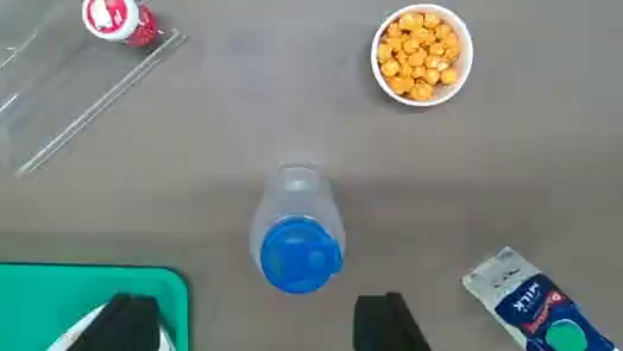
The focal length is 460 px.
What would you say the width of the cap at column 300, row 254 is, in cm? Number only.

6.3

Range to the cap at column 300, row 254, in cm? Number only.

37.7

